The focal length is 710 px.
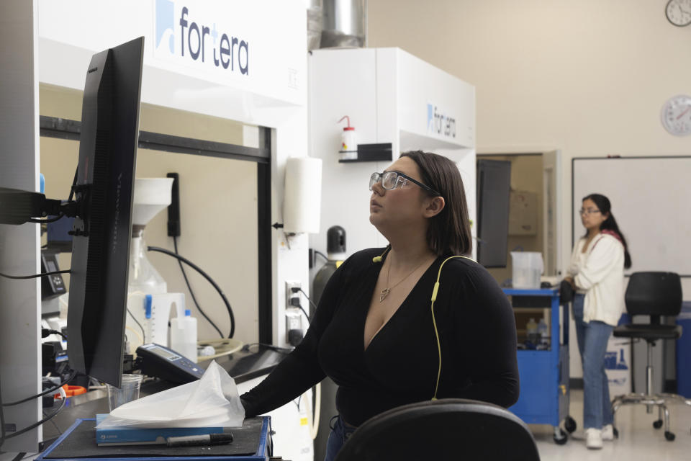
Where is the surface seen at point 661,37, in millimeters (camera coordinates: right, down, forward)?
(2847, -1737, 6395)

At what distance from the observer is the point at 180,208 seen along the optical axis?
135 inches

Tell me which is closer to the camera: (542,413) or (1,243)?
(1,243)

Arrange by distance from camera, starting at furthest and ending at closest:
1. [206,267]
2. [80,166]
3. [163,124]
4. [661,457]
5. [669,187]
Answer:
[669,187]
[661,457]
[206,267]
[163,124]
[80,166]

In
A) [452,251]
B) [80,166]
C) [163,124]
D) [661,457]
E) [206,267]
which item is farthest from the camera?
[661,457]

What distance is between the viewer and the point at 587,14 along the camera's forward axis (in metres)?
6.53

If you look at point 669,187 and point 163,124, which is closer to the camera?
point 163,124

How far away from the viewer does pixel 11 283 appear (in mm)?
1452

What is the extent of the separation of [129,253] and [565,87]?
6.11m

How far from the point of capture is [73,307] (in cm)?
123

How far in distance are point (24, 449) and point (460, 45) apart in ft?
19.7

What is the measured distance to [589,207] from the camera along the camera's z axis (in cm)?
488

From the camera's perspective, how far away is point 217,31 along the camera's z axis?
8.43 ft

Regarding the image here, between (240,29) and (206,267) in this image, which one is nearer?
(240,29)

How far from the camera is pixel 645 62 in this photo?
6418 mm

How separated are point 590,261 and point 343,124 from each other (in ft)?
6.44

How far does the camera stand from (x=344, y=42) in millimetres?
4066

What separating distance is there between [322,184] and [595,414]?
245cm

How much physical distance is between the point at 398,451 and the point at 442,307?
2.17ft

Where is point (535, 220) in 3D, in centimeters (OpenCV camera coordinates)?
(209, -11, 780)

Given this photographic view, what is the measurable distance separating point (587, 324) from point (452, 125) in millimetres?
1640

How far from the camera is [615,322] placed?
15.4ft

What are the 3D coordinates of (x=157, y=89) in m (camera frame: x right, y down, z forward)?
(-0.65, -0.49, 2.46)
